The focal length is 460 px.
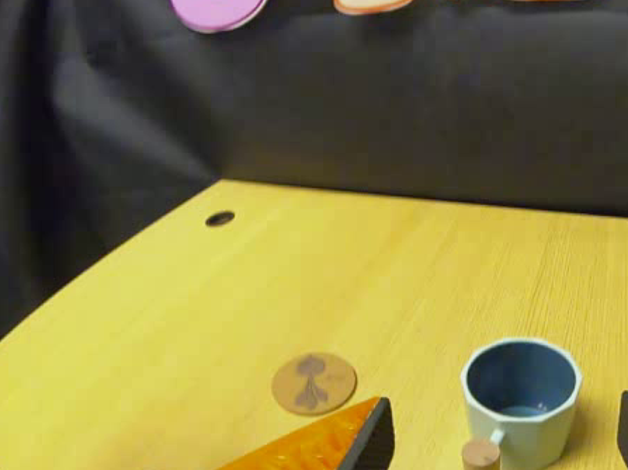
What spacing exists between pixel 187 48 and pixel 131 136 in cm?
20.5

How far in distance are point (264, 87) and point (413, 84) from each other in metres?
0.240

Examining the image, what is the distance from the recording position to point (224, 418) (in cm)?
40.3

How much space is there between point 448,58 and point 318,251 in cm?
34.7

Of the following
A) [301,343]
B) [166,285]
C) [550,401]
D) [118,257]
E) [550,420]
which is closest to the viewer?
[550,420]

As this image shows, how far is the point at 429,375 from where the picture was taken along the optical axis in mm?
389

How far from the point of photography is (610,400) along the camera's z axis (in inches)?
11.58

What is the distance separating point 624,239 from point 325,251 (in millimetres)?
407

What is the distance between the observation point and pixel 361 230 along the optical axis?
664 millimetres

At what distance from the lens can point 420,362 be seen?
0.405 meters

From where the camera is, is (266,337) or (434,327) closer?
(434,327)

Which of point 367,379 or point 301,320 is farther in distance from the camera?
point 301,320

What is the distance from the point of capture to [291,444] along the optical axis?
121mm

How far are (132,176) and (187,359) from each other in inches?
18.26

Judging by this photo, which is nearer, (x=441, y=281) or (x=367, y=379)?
(x=367, y=379)

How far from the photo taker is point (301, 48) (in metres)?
0.623

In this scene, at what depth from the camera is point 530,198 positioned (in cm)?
60.0

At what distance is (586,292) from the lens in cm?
41.8

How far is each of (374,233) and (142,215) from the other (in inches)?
19.38

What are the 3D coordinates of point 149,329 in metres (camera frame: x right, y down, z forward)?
(-0.228, 0.135, 0.560)

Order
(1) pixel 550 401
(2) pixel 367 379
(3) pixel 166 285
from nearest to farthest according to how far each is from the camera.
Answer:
(1) pixel 550 401 < (2) pixel 367 379 < (3) pixel 166 285

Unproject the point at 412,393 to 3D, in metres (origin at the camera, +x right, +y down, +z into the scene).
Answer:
(0.077, 0.161, 0.376)

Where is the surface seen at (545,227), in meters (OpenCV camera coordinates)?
(0.311, -0.009, 0.552)
